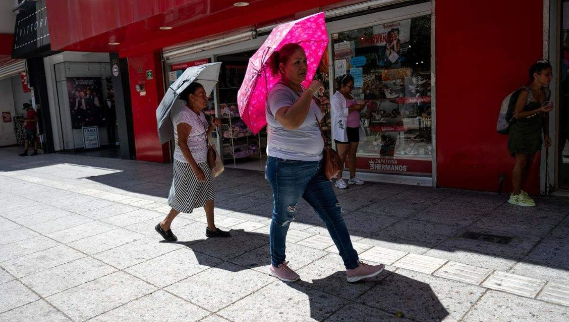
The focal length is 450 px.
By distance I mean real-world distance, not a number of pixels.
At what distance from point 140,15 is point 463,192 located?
6419 millimetres

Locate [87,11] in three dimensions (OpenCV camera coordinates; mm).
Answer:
(-4329, -3290, 9953)

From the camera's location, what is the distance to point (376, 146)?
25.1ft

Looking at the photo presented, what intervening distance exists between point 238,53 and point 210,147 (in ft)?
18.7

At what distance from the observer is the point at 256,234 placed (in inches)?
200

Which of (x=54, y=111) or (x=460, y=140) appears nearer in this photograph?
(x=460, y=140)

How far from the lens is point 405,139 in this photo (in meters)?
7.29

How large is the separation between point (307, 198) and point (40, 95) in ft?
51.5

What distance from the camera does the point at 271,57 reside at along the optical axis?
132 inches

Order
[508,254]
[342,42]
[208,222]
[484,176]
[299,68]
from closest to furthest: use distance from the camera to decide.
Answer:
[299,68]
[508,254]
[208,222]
[484,176]
[342,42]

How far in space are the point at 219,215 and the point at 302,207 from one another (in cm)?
111

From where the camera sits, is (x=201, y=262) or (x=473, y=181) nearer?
(x=201, y=262)

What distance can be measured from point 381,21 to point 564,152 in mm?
4145

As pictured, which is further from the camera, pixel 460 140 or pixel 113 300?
pixel 460 140

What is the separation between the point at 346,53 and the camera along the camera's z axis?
7.71 meters

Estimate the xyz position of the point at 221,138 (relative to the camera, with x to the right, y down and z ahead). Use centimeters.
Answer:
(-146, -52, 1054)

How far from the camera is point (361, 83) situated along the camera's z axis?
25.1 ft

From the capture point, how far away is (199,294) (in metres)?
3.57

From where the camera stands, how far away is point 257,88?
134 inches

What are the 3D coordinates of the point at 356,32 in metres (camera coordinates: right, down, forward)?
(1.20, -2.13, 7.52)

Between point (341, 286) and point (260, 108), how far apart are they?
152 centimetres

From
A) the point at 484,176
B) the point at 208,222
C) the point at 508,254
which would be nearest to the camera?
the point at 508,254

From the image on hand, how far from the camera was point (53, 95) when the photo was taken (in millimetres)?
16516
